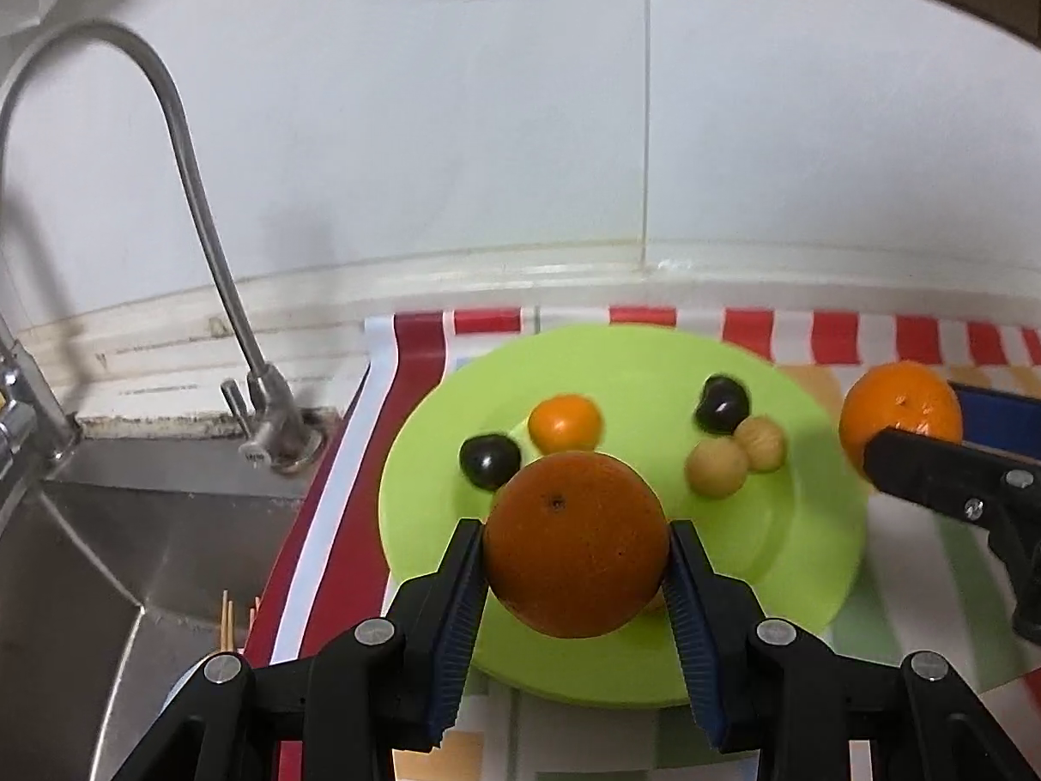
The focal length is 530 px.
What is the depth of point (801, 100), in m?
0.251
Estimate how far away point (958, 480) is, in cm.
9.8
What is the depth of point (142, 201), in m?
0.262
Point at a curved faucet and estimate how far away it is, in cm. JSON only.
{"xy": [185, 159], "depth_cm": 16.9}
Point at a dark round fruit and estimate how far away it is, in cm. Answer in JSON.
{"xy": [490, 461], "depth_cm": 22.7}
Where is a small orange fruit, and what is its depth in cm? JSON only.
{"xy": [565, 423], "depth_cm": 23.8}
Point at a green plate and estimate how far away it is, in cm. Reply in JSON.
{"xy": [802, 546], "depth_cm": 19.8}
